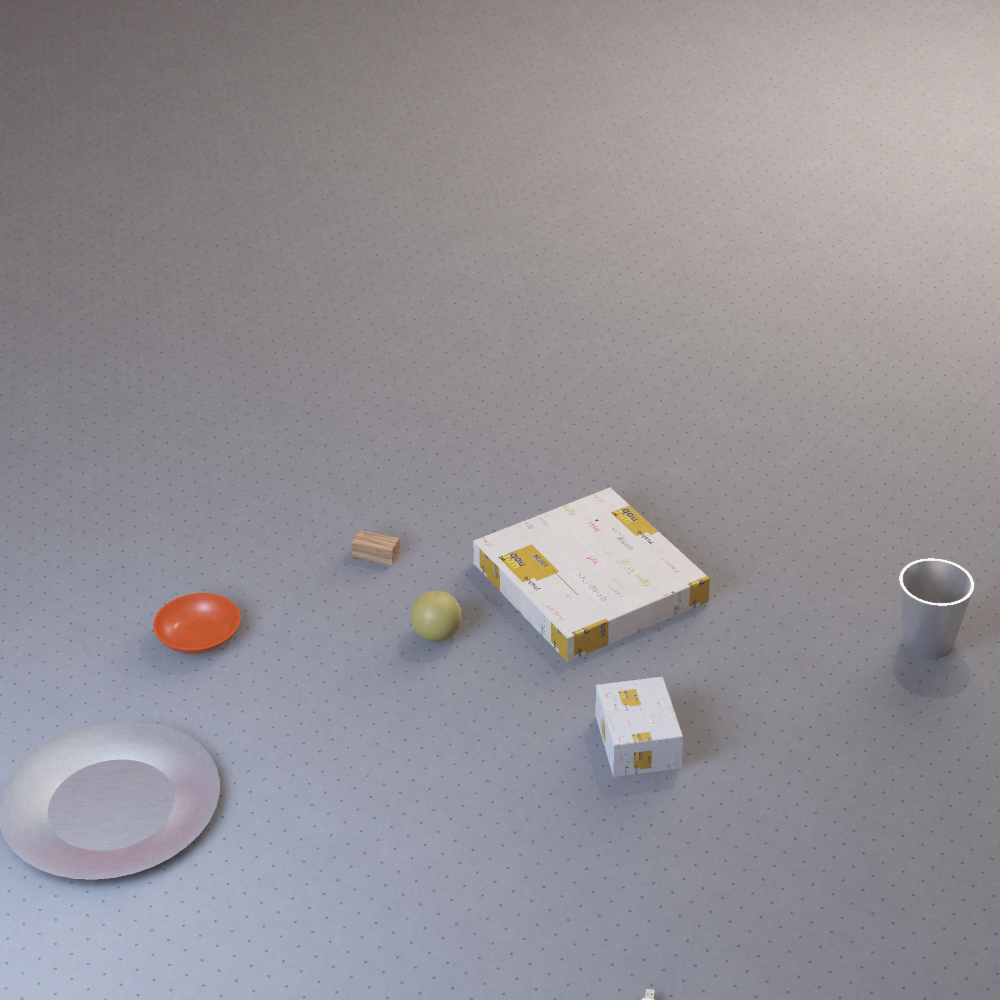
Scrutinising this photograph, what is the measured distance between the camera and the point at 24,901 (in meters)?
2.01

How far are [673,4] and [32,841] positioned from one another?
220.1 cm

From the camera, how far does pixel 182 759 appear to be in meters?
2.15

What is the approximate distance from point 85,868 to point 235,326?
1025 mm

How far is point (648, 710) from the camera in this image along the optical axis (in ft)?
7.02

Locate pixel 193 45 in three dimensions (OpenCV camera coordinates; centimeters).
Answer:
(-54.3, -80.6, 358.3)

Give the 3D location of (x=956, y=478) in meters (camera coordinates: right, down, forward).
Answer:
(0.572, -0.027, 2.532)

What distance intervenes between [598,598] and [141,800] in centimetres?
56.1

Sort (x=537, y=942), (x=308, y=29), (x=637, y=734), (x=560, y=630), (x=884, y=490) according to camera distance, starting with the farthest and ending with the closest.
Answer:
(x=308, y=29) > (x=884, y=490) > (x=560, y=630) > (x=637, y=734) > (x=537, y=942)

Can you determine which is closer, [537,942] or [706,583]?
[537,942]

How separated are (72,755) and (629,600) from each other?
640mm

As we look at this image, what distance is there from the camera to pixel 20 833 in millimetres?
2063

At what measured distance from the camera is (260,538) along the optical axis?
8.077ft

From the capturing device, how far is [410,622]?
233.3 centimetres

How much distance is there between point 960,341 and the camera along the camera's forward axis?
2.78 metres

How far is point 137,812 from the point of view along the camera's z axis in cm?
209.6

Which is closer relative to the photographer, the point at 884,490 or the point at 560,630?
the point at 560,630
